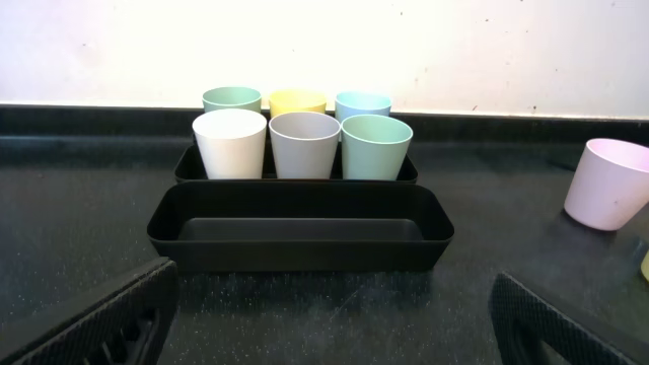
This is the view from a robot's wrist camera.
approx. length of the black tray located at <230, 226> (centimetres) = 26.0
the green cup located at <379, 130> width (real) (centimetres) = 6.5
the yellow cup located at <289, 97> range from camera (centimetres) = 43.0
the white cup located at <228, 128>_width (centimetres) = 6.5
